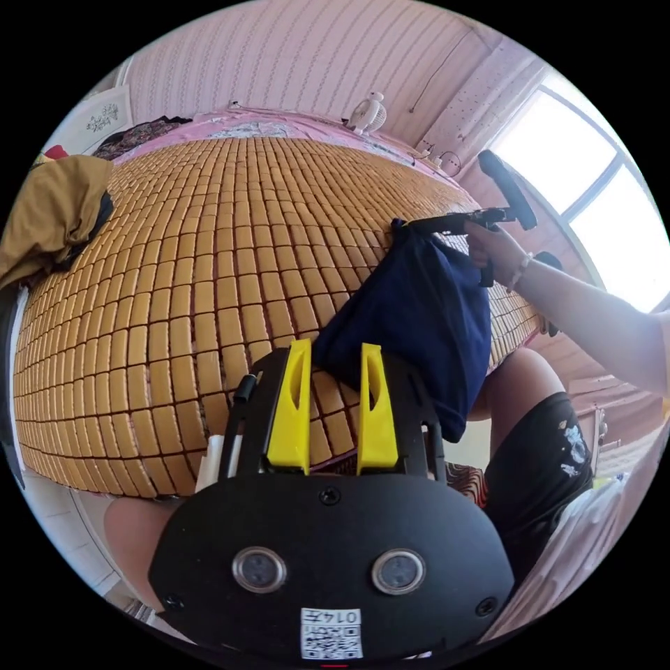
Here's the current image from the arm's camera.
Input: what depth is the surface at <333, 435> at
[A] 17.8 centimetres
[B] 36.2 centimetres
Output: A
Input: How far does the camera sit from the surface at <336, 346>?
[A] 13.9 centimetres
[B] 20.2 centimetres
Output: B
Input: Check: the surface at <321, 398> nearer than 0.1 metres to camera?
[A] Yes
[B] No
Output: B
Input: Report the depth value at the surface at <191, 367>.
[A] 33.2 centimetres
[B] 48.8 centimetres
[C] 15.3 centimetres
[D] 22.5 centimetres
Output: C
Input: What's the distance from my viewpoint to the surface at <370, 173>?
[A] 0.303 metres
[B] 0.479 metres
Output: B
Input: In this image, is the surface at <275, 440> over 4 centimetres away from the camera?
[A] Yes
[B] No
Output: A
